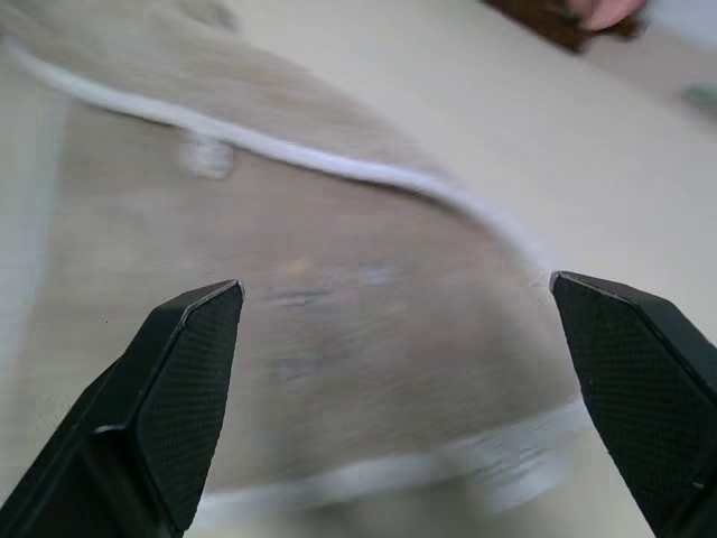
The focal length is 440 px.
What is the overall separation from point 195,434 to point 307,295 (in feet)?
0.338

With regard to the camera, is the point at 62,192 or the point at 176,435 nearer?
the point at 176,435

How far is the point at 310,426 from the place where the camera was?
14.3 cm

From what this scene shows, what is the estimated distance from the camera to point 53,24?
27.1cm

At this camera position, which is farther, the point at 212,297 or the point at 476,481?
the point at 476,481

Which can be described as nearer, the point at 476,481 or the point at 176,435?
the point at 176,435

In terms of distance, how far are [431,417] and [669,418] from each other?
0.092m

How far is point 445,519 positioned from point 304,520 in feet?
0.140

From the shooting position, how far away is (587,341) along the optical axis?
8.9 centimetres

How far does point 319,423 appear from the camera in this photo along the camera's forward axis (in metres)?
0.144

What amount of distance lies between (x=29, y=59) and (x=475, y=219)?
26.1 cm

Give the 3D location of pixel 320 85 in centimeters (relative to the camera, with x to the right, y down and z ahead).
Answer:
(-2.1, -11.7, 28.3)

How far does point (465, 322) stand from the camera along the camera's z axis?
178mm

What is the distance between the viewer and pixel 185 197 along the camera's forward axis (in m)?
0.199

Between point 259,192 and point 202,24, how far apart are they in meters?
0.186

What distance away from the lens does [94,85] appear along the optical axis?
238mm

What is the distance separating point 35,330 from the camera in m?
0.151

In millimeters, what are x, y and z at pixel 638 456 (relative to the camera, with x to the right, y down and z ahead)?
(47, 31, 73)

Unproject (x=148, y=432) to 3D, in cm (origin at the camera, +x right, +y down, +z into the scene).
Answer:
(-2.8, 2.3, 6.1)

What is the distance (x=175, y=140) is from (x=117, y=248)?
0.236 feet

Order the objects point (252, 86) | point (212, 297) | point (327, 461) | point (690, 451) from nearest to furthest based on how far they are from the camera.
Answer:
point (690, 451)
point (212, 297)
point (327, 461)
point (252, 86)

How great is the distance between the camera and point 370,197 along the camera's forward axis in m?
0.219

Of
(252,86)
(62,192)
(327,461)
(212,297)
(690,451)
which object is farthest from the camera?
(252,86)
